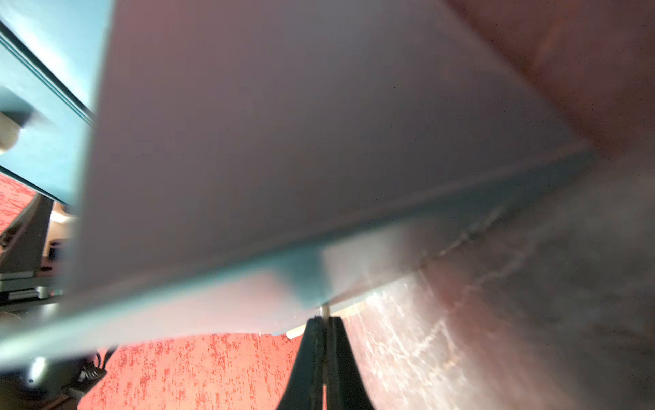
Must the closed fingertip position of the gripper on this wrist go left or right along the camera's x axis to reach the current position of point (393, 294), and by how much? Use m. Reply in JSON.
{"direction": "right", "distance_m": 0.035}

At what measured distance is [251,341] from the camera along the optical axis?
25.17 inches

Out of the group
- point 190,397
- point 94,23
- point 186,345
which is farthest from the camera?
point 186,345

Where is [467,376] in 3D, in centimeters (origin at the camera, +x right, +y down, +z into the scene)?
(4.6, 5.2, 7.2)

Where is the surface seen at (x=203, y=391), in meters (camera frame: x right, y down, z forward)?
(-0.306, 0.452, 0.584)

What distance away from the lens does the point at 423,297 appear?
88 millimetres

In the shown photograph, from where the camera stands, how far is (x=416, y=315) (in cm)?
9.8

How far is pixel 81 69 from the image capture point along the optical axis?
126mm

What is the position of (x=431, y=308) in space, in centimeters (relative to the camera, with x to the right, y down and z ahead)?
(4.0, 3.7, 8.4)

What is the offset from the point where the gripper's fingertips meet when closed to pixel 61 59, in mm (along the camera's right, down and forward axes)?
(-139, -120, 25)

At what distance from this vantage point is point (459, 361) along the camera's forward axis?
0.245 ft

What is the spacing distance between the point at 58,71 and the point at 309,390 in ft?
0.625

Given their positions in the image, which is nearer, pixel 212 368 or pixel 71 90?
pixel 71 90

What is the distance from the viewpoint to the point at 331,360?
73 mm

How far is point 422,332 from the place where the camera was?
9.6 cm

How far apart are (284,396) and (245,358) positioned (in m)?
0.690

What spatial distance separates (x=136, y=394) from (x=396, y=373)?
2.494 feet

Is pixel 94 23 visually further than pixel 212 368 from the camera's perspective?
No

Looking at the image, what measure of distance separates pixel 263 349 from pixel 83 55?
26.96 inches

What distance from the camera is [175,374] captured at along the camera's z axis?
59.6 cm

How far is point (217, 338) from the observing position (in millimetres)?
639

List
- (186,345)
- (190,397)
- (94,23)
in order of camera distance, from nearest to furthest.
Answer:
(94,23) → (190,397) → (186,345)

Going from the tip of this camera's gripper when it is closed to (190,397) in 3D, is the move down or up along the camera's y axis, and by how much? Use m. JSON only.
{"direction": "down", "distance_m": 0.411}

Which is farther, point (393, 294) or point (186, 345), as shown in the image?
point (186, 345)

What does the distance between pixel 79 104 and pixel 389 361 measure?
0.798ft

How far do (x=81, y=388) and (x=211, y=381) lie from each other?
0.419m

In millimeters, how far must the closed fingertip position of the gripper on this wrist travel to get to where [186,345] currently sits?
724
